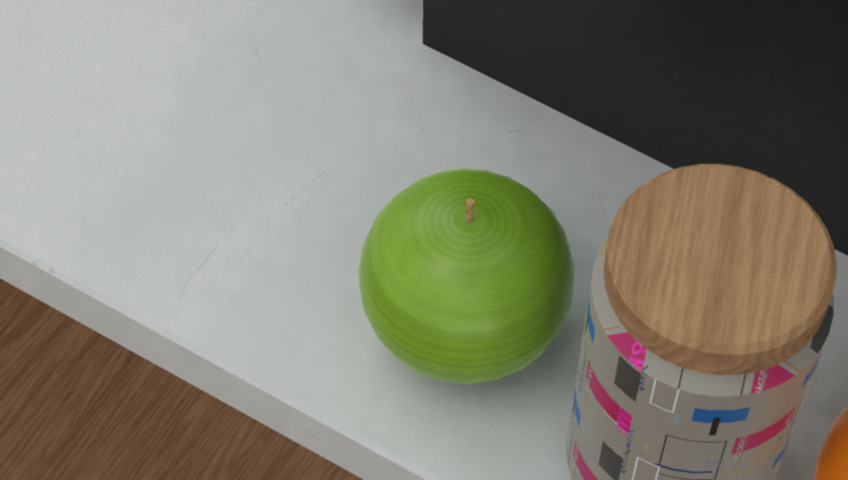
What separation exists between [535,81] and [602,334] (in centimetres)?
19.2

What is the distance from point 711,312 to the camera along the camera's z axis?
19.38 inches

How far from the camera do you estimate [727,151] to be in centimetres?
65.1

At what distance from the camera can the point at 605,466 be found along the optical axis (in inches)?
22.11

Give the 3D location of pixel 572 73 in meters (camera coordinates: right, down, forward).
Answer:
(0.055, -0.061, 0.669)

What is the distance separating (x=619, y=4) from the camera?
0.626 meters

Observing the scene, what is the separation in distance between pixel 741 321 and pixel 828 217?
6.63 inches

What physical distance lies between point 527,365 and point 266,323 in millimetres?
93

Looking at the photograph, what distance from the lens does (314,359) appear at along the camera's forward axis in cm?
63.0

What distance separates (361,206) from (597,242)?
8.7 cm

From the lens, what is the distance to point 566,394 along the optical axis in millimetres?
623

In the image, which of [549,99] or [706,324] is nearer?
[706,324]

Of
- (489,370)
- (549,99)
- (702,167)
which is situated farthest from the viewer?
(549,99)

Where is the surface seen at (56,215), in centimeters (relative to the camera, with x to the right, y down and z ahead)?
(-13.4, -0.9, 66.3)

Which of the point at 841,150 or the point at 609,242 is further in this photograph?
the point at 841,150

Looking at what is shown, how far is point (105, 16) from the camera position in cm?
71.6

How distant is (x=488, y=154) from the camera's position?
2.231 ft
